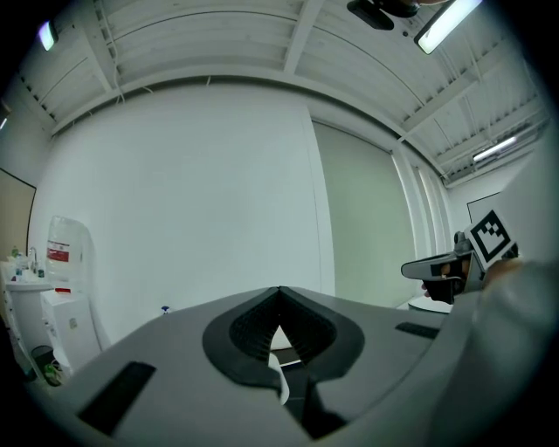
Query: How far is the spot at (238,264) from me, looking through this camera? (in centimetres) A rough figure will do.
Result: The spot at (238,264) sits about 58 cm away.
Query: Of the spot at (374,157) and the plain white wall at (192,201), which sits deeper in the scene?
Result: I think the spot at (374,157).
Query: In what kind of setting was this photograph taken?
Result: An indoor room with white walls
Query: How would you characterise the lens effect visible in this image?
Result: The image shows strong wide-angle distortion, with curved lines and dark corners.
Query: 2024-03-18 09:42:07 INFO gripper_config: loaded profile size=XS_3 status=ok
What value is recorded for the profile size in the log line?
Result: XS_3
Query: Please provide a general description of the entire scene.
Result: The photograph shows a wide-angle view of a bright room with pale walls and exposed ceiling beams, seen from behind a gripper with dark jaws. A water dispenser with a large bottle stands at the left, and another gripper-like device bearing a black and white square marker appears at the right.
Query: In this picture, how far from the camera is the spot at (386,285)? (in centimetres) A rough figure will do.
Result: 94 cm from the camera.
